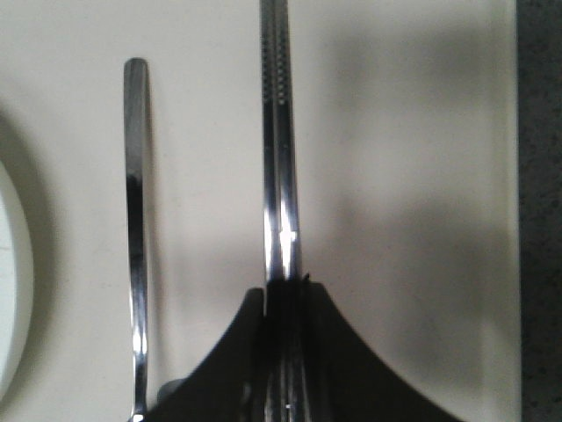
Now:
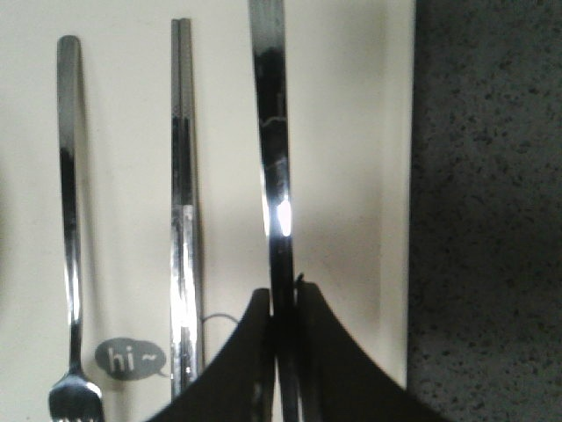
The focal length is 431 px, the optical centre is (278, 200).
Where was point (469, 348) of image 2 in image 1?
out of view
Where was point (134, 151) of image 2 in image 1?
[204, 177]
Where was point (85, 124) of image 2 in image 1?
[152, 149]
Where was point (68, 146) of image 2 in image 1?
[136, 172]
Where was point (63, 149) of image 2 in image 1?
[130, 175]
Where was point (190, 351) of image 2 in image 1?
hidden
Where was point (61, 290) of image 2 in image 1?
[124, 325]
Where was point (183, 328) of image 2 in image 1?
hidden
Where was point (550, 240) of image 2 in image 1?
out of view
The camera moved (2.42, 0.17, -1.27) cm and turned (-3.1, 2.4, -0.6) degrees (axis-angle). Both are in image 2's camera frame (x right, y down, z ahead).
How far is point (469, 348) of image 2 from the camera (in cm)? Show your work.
Match in image 1: out of view, so can't triangulate
Depth by eye ~ 16.7 cm
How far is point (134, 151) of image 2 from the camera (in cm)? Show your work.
Match in image 1: (204, 177)
Lens distortion: small
With the camera's turn undone = (204, 177) rotated by (3.1, -2.4, 0.6) degrees = (185, 152)
Shift in x = 185 - 134 = 51 px
Pixels from centre = 185 - 278 = -93 px
Depth = (focal length * move right - pixels from centre * move ahead) / shift = (431 * 2.42 - (-93) * (-1.27)) / 51 = (1043.02 - 118.11) / 51 = 924.91 / 51 = 18.1 cm
